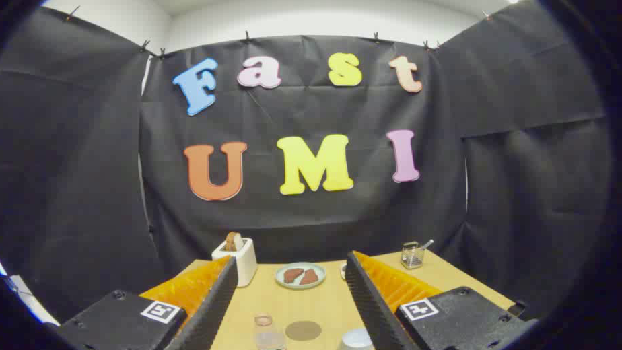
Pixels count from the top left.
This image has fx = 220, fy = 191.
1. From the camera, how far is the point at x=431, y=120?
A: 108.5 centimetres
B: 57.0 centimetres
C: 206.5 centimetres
A
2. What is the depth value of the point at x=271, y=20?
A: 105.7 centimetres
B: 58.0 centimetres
A
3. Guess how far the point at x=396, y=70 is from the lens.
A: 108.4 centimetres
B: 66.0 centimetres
A
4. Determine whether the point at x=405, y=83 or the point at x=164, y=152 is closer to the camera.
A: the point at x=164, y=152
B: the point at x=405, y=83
A
